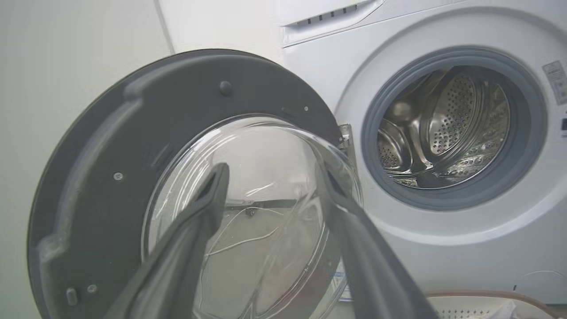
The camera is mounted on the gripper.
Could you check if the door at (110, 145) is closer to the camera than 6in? No
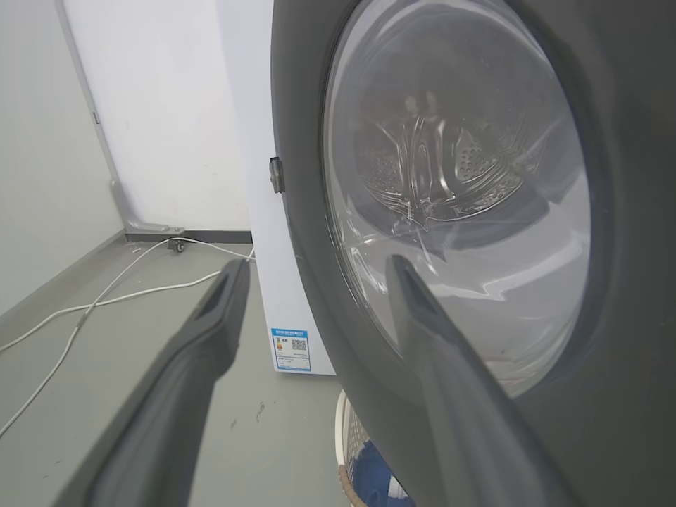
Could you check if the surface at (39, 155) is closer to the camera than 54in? Yes
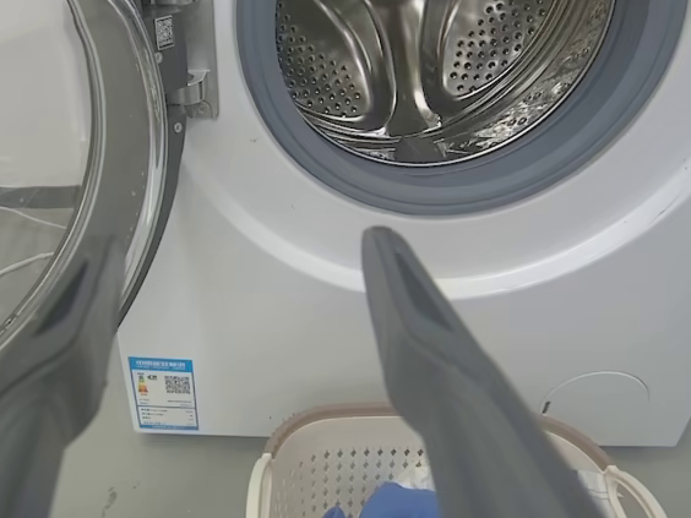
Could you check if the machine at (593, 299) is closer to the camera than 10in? No
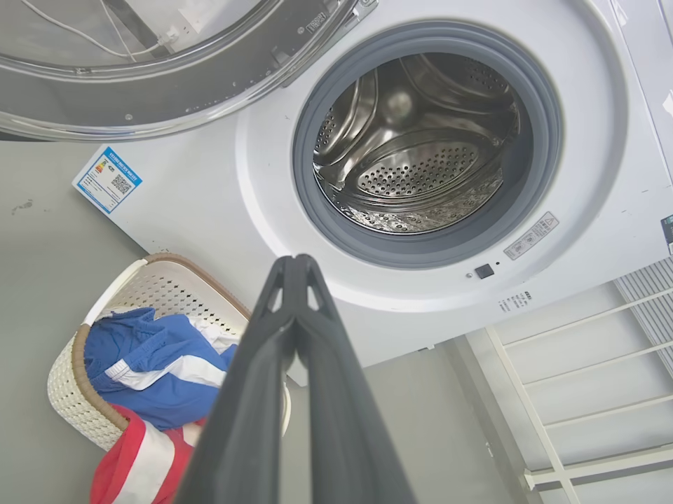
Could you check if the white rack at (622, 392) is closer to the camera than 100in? Yes
